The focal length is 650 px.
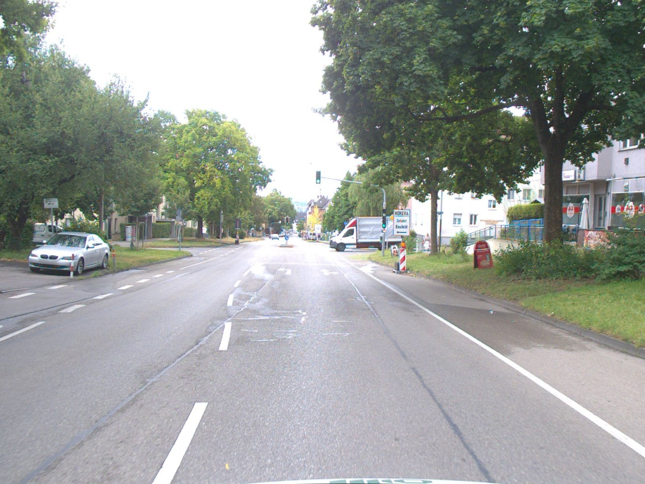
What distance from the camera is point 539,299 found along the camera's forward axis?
14.5 m

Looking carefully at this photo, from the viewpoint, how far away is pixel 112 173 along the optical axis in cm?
3184

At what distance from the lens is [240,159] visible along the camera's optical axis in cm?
6982

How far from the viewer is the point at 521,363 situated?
8.33 meters

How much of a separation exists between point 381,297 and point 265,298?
128 inches

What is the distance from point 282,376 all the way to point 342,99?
40.9ft

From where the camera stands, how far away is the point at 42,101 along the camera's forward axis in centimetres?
2836

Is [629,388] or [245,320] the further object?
[245,320]

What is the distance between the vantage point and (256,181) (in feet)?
250

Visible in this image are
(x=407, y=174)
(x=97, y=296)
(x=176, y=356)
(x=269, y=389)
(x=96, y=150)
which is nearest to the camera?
(x=269, y=389)

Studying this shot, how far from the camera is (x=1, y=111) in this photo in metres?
28.4

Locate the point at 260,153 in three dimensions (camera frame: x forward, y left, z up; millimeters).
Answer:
(76407, 7231, 9811)

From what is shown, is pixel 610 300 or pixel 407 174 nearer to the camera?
pixel 610 300

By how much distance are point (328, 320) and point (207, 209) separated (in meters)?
57.9

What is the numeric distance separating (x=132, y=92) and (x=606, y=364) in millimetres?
27373

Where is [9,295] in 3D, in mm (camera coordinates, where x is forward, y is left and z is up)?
(17808, 8389, -1369)

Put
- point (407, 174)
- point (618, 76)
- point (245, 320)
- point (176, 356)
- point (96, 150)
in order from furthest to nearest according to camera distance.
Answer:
point (407, 174), point (96, 150), point (618, 76), point (245, 320), point (176, 356)

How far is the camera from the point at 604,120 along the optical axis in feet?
63.3

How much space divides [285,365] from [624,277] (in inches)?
421

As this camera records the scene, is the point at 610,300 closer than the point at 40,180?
Yes

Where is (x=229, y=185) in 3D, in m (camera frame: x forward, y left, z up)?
(72.23, 10.21, 5.90)

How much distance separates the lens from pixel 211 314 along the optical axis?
13.6 m

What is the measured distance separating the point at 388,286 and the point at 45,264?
41.5 ft
